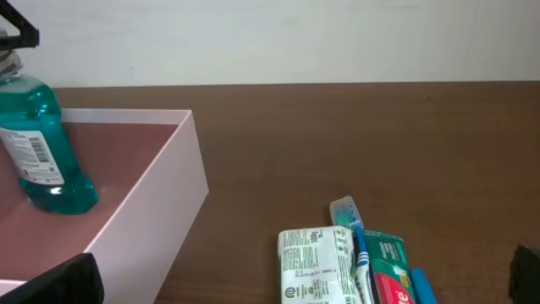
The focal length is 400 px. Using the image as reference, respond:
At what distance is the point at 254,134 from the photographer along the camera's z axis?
504 mm

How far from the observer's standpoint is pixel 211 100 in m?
0.603

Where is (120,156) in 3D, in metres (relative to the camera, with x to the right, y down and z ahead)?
(-0.147, 0.004, 0.400)

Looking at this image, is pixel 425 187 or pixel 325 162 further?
pixel 325 162

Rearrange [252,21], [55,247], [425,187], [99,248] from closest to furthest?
[99,248] → [55,247] → [425,187] → [252,21]

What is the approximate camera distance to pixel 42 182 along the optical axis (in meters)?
0.370

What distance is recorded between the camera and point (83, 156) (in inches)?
16.07

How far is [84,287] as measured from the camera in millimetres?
93

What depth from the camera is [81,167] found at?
418mm

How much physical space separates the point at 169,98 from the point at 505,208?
1.563ft

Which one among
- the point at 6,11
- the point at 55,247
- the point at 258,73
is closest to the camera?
the point at 6,11

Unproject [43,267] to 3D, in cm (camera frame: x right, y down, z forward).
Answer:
(-18.7, 9.5, 34.1)

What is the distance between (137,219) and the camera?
0.888ft

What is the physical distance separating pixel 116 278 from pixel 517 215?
32.6 cm

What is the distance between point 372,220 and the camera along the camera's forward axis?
1.162ft

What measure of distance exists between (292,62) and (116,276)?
1.452 ft

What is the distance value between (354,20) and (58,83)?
0.519 metres

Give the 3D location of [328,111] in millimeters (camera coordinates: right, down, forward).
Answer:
(80, -56, 540)

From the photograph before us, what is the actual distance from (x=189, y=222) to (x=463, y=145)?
31.1 centimetres

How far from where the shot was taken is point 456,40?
1.821 ft

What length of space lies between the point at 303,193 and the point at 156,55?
38.4 centimetres

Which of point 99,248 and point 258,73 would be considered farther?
point 258,73

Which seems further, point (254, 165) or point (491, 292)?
point (254, 165)
